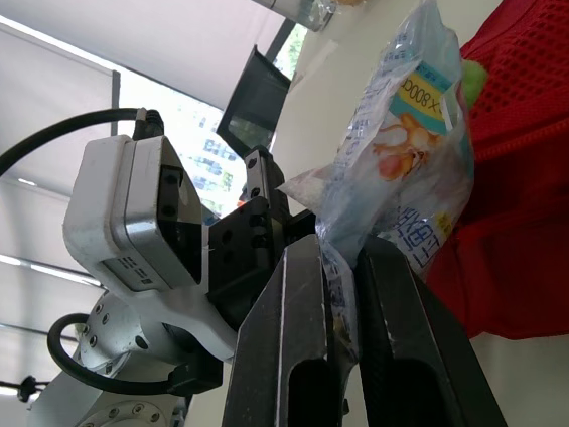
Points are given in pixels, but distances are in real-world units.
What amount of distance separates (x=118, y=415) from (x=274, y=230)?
13.2cm

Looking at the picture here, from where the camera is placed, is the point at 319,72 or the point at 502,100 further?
the point at 319,72

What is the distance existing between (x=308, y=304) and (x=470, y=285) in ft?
0.34

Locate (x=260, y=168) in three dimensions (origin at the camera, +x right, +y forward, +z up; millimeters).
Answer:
(-12, 192, 22)

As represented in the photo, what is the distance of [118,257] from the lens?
116mm

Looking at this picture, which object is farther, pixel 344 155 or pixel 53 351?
pixel 53 351

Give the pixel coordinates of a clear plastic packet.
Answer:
[411, 134]

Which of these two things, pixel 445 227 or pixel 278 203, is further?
pixel 278 203

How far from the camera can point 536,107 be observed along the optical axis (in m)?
0.12

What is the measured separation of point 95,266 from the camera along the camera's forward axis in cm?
11.7

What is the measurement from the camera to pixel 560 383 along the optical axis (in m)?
0.12

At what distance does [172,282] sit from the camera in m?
0.13

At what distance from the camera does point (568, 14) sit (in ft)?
0.45

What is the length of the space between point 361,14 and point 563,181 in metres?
0.43

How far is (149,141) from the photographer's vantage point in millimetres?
131

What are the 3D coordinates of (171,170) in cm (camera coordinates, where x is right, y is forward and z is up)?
(-3.8, 13.2, 1.4)

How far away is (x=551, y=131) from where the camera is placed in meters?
0.12

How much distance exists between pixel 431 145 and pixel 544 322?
84mm
